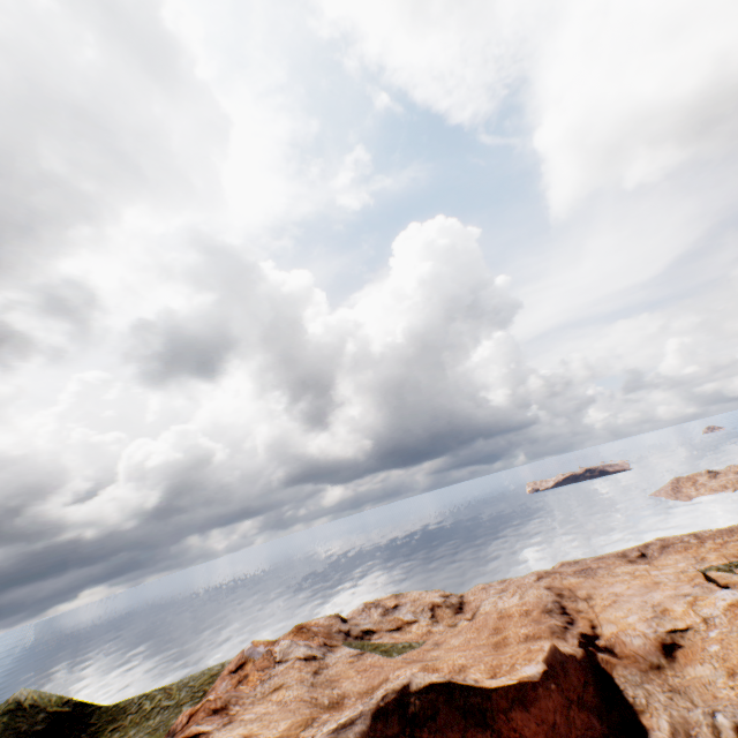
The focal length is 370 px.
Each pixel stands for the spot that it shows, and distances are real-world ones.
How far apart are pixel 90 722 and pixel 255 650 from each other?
440 inches

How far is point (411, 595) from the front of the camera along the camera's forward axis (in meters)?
42.4

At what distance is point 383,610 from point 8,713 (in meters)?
28.1

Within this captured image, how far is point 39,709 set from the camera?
23.7 meters

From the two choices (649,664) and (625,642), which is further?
(625,642)

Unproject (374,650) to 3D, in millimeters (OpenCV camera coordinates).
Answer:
(410, 22277, 29156)

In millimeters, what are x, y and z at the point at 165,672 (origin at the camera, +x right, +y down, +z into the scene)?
(-42229, 63044, 76562)

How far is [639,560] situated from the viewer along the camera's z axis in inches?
1816

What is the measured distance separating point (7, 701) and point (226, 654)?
66.1 m

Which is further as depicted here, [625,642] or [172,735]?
[625,642]

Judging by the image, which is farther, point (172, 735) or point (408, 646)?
point (408, 646)

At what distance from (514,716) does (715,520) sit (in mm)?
89899

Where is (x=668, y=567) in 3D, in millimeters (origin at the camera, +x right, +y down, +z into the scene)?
(31272, 20788, 38562)

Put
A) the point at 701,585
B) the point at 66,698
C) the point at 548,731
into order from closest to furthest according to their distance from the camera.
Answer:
the point at 548,731 → the point at 66,698 → the point at 701,585

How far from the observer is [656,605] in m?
30.6

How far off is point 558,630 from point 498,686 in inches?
541

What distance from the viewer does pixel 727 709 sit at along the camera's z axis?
1959 centimetres

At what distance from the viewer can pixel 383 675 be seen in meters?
21.4

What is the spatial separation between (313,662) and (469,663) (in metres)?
9.52

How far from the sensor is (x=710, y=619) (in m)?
27.2

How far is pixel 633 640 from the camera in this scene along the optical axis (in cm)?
2702

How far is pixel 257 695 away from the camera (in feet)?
64.5

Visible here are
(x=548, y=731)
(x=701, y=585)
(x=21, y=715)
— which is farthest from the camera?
(x=701, y=585)
